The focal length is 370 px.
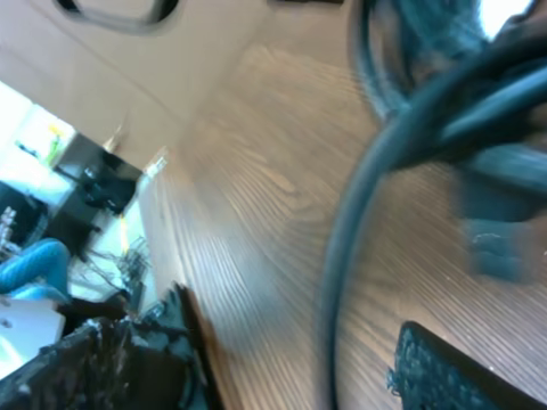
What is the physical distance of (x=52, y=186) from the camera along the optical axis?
340.8 cm

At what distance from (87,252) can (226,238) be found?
3486 mm

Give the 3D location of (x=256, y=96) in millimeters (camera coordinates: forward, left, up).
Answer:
(651, 29, 192)

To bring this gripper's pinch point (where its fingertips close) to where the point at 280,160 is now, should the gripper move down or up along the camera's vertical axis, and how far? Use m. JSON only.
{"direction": "up", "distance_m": 0.095}

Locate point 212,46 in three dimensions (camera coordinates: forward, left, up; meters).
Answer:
(0.774, 0.129, 0.336)

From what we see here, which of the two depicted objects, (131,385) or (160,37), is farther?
(160,37)

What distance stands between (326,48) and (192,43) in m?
0.33

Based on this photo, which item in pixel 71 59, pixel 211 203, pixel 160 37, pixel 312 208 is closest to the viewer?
pixel 312 208

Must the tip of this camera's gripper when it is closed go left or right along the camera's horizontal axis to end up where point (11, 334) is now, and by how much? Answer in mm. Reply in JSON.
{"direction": "left", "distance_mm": 186}

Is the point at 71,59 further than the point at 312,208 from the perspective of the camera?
Yes

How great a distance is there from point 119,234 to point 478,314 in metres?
3.35

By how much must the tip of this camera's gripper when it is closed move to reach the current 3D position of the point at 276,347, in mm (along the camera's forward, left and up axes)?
(257, -5, -102)

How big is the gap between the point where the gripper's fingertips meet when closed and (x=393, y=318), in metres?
0.22

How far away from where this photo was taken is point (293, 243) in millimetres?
404

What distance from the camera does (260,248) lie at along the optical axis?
1.444 feet

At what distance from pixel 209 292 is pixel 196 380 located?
12.1 cm

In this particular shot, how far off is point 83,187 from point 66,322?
3.49 m

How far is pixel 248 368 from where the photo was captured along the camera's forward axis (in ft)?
1.19

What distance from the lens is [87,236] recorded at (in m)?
3.53

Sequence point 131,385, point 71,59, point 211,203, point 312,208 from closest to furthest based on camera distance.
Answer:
point 131,385 → point 312,208 → point 211,203 → point 71,59

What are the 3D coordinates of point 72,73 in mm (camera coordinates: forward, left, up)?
(681, 379, 248)

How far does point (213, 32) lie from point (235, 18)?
55mm

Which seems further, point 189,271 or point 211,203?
point 211,203

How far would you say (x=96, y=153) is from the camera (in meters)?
3.41

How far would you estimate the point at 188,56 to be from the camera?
761mm

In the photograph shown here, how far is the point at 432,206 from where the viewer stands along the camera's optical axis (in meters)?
0.31

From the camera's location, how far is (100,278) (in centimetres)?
300.4
